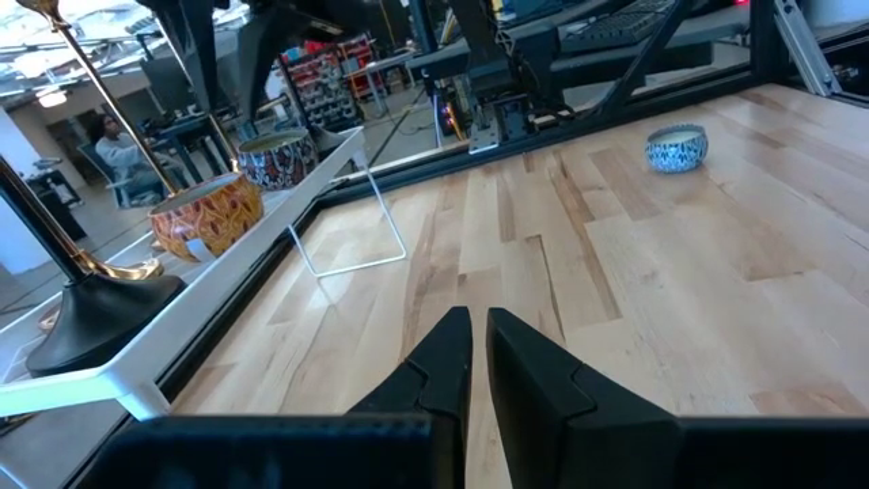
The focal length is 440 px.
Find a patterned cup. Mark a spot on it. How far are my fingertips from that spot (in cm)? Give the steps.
Where the fingertips would meet: at (478, 324), depth ≈ 11.0 cm
Patterned cup: at (207, 216), depth ≈ 24.5 cm
Forward = object depth - fingertip depth = 24.5 - 11.0 = 13.5 cm
Right of the fingertips ≈ -13.9 cm
Down from the fingertips ≈ -3.7 cm
Total distance = √(forward² + right² + down²) = √(13.5² + (-13.9)² + (-3.7)²) = 19.7 cm
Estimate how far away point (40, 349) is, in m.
0.188
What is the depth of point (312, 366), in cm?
40.8
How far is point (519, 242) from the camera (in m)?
0.482
